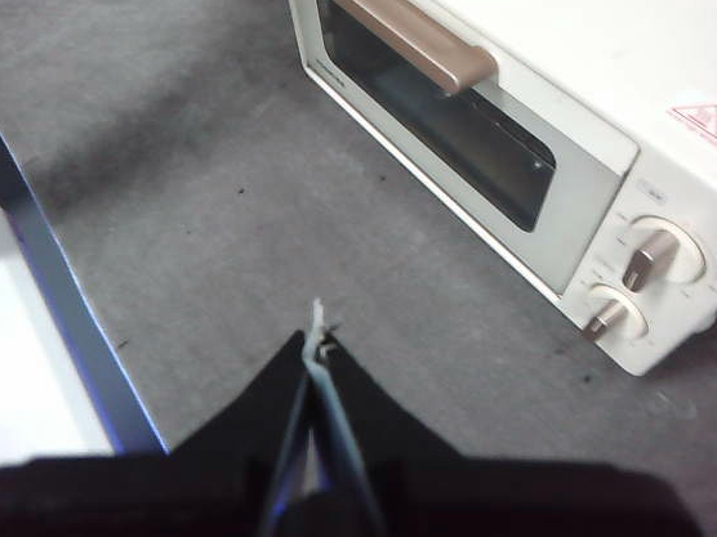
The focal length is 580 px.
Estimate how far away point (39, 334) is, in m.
0.46
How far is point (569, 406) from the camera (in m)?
0.38
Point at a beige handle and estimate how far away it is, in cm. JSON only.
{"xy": [457, 66], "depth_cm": 27.8}
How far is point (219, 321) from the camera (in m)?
0.45
